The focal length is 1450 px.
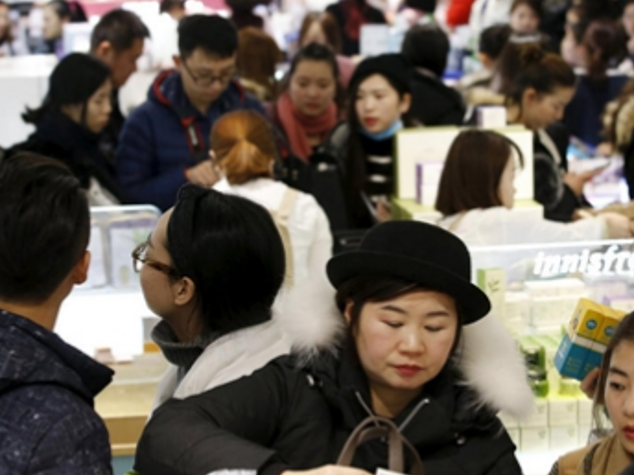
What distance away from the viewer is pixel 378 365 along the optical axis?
2.72 meters

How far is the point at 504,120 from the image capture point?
6.56 meters

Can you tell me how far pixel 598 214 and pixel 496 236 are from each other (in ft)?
1.93

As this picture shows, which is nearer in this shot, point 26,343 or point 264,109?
point 26,343

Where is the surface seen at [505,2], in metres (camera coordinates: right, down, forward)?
(1.66, -2.07, 12.81)

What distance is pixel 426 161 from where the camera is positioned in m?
6.28

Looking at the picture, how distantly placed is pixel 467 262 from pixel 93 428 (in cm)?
80

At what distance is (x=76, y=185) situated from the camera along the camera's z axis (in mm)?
2663

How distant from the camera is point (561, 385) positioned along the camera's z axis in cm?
430

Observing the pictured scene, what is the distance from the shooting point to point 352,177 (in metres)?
6.47

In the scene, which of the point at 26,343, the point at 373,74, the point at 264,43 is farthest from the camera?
the point at 264,43

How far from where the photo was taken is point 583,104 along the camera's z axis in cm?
910

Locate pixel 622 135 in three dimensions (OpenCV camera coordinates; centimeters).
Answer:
(140, -47, 664)

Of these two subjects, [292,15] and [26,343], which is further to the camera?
[292,15]

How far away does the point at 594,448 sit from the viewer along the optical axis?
2.91 m

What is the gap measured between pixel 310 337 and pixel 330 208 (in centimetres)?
337

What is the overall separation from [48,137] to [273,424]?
11.2ft

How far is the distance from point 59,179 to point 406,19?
1162 centimetres

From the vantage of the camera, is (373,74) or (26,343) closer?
(26,343)

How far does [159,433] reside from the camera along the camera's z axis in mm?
2697

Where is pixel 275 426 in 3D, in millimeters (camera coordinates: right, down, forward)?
(-80, 362, 2781)

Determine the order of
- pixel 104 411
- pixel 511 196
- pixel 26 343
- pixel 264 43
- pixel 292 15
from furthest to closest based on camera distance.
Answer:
pixel 292 15 > pixel 264 43 > pixel 511 196 > pixel 104 411 > pixel 26 343

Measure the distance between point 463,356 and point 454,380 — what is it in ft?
0.18
